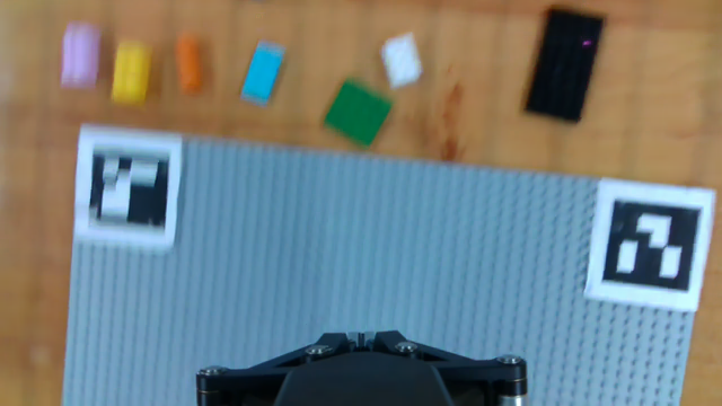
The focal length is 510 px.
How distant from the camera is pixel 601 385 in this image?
30.6 cm

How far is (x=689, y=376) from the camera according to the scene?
11.85 inches

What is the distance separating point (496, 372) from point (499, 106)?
0.683 ft

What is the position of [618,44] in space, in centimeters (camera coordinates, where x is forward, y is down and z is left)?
(29.3, -9.5, -14.5)

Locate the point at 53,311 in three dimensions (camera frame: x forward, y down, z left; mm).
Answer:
(333, 66, 204)

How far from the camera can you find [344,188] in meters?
0.311

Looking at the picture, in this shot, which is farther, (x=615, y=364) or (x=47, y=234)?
(x=47, y=234)

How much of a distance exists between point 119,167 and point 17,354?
0.146 meters

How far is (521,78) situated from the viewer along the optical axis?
0.299m

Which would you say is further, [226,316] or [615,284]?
[226,316]

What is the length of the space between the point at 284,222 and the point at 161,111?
104 mm

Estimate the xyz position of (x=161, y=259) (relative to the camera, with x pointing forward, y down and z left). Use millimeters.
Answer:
(322, 31, 128)

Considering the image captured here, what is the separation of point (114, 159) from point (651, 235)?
0.327 meters

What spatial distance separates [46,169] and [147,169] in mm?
69

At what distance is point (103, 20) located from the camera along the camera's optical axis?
318mm

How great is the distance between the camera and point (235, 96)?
314 millimetres

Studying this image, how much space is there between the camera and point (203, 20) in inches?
12.32

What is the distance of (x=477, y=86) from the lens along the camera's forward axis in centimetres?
30.2

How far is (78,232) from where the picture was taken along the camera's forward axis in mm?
326

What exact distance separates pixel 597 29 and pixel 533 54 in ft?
0.120
